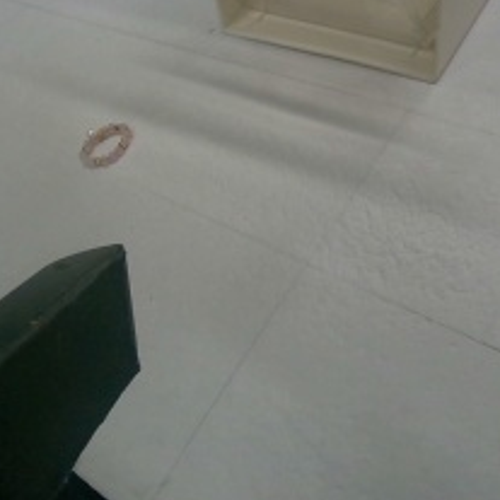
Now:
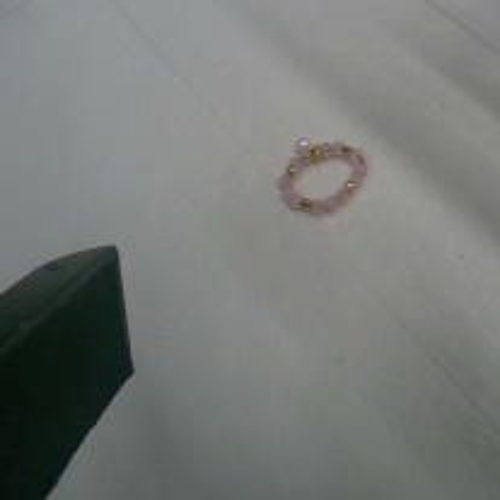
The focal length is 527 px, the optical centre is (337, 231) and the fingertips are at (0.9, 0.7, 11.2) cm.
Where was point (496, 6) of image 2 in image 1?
[198, 31]
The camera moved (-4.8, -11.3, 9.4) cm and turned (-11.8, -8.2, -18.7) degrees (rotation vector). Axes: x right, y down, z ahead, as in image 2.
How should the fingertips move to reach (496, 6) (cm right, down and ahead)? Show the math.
Match in image 1: (198, 31)
Lens distortion: small
Without the rotation = (198, 31) rotated by (11.8, 8.2, 18.7) degrees = (360, -125)
Disparity in x = 360 - 496 = -136 px
Pixels from centre = 360 - 337 = 23 px
Depth = (focal length · move right - pixels from centre · move ahead) / disparity = (527 · (-4.8) - 23 · 9.4) / (-136) = (-2529.6 - 216.2) / (-136) = -2745.8 / (-136) = 20.2 cm
Right of the camera = (x - centre x) · depth / focal length = (496 - 337) · 20.2 / 527 = 6.1 cm
Down from the camera = (y - centre y) · depth / focal length = (6 - 231) · 20.2 / 527 = -8.6 cm
From the fingertips = (right, down, depth) - fingertips = (6.1, -8.6, 20.2) - (0.9, 0.7, 11.2) = (5.2, -9.3, 9.0) cm
Would closing now pinch that exact spot? no
